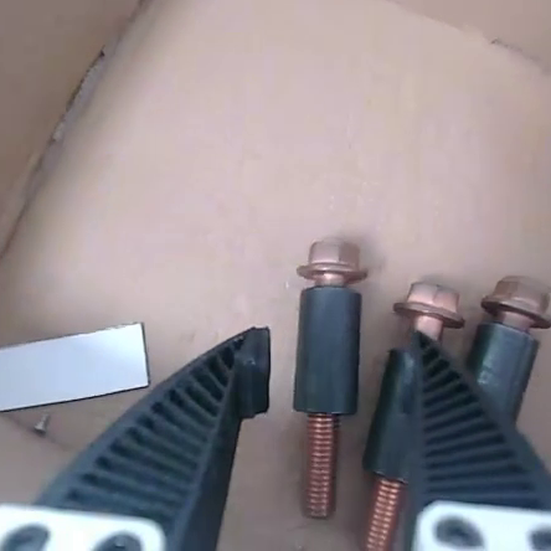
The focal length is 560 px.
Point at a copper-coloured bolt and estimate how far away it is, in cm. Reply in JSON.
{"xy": [518, 302], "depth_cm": 16.0}
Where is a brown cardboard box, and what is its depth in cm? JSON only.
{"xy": [269, 107], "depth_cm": 18.8}
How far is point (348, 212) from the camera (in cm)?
18.1
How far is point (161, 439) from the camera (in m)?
0.094
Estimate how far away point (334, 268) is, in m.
0.162
